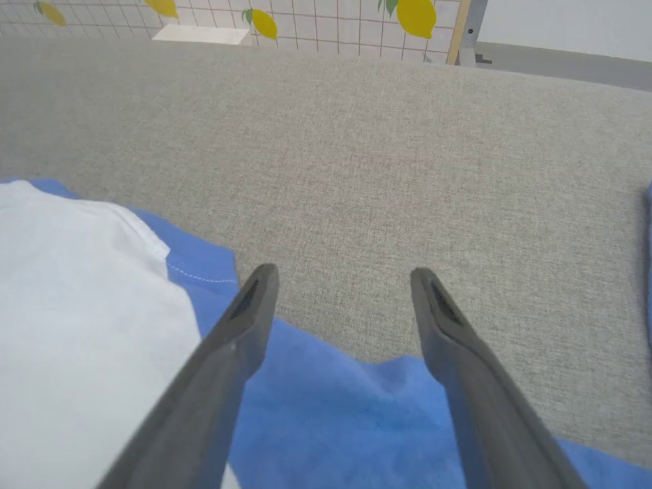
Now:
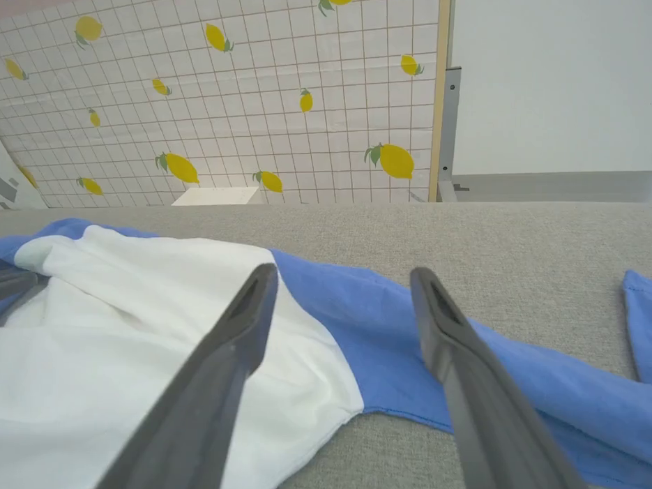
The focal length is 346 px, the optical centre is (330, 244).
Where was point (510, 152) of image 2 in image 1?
[548, 21]
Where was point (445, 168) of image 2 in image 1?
[471, 31]
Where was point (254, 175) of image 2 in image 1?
[244, 13]
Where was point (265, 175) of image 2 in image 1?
[257, 15]
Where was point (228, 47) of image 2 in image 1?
out of view
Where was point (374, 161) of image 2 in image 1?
[390, 10]
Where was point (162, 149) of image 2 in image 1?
out of view
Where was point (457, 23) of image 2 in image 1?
out of view
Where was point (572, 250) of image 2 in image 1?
[605, 141]
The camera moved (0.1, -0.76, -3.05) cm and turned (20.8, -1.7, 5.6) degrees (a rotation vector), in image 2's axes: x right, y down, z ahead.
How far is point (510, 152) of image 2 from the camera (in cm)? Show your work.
Same point in image 1: (548, 21)
Lens distortion: too large to triangulate
Estimated depth ≈ 96.2 cm
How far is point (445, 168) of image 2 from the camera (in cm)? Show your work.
Same point in image 1: (471, 31)
Lens distortion: small
With the camera's turn undone = (471, 31) rotated by (-20.8, 1.7, -5.6) degrees = (449, 166)
Shift in x = 449 - 445 = 4 px, too small to triangulate
Estimated depth ≈ 100.6 cm
